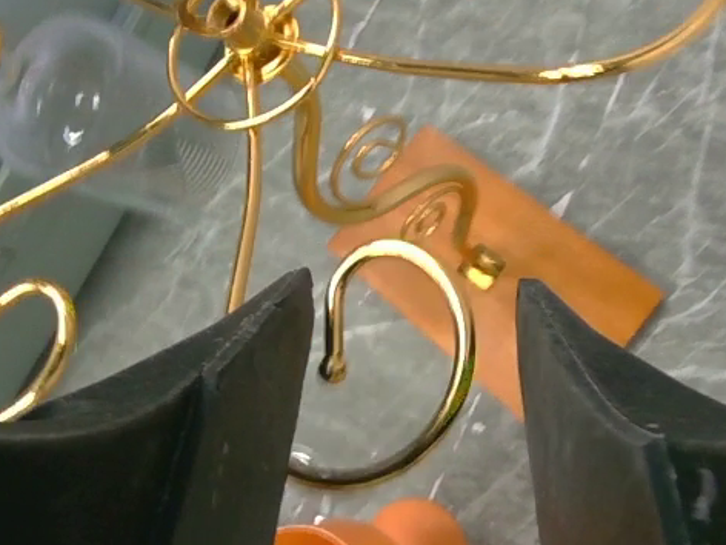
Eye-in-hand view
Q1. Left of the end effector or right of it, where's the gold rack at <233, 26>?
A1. left

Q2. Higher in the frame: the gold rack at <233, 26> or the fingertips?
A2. the gold rack at <233, 26>

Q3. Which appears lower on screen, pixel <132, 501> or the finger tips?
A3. pixel <132, 501>

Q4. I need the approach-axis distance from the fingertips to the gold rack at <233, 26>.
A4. 7.5 cm

